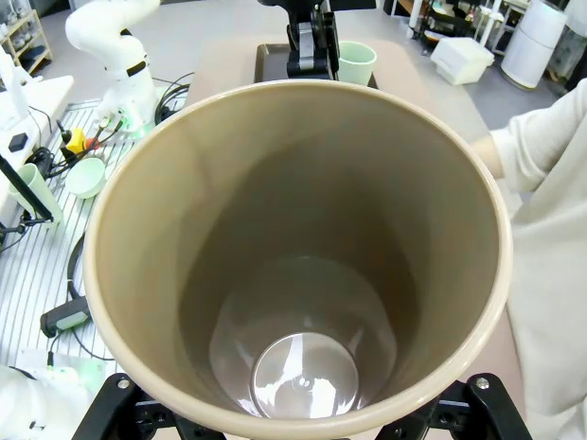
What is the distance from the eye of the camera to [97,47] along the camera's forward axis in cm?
63.3

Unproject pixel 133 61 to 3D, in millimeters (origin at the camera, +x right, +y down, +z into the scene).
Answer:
(-400, -395, 731)

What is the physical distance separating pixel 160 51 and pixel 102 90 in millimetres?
605

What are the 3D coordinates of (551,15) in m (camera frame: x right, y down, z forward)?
(1.986, -1.611, 1.763)

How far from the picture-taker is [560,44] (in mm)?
2364

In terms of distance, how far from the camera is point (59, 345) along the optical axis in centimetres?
55.7

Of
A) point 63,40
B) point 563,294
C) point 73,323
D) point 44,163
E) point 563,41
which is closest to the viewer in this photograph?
point 563,294

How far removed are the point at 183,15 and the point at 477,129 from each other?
9.418 ft

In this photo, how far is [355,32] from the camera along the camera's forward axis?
2.695 metres

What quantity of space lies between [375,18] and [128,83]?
2.964 meters

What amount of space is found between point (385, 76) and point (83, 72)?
8.831 feet

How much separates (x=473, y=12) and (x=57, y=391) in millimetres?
3426

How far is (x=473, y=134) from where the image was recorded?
2.003 metres

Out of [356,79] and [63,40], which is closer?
[356,79]

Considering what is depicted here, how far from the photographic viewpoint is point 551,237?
39.5 cm

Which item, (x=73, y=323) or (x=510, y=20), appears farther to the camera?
(x=510, y=20)

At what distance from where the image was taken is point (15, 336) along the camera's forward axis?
55.3 centimetres

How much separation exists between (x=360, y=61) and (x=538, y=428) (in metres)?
0.715

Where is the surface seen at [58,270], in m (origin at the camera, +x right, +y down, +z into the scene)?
(-0.537, 0.110, 0.650)

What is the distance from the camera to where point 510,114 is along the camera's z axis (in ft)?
7.176

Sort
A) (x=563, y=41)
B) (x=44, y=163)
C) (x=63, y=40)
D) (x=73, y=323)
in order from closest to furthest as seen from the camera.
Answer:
1. (x=73, y=323)
2. (x=44, y=163)
3. (x=563, y=41)
4. (x=63, y=40)

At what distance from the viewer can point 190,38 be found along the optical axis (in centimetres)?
259.3

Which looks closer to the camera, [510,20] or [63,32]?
[510,20]
